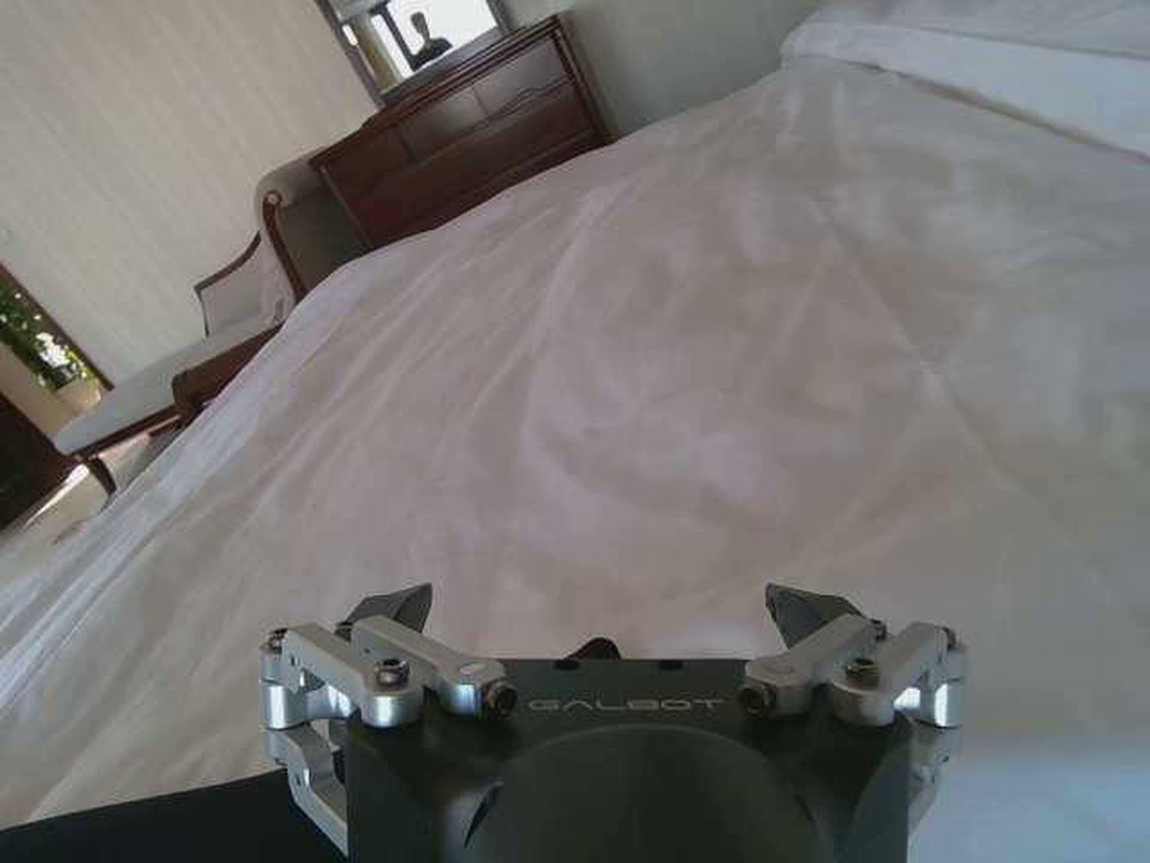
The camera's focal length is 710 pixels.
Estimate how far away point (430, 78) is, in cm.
303.8
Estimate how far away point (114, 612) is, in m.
0.554
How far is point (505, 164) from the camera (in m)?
2.819
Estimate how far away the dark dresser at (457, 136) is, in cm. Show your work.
Real size ≈ 112.6 cm
Opposite edges: (337, 196), (582, 76)
Size in the image = √((582 − 337)² + (196 − 76)²) = 273 px
Distance from the camera = focal length × real size ÷ size in the image = 710 × 112.6 ÷ 273 = 292.8 cm
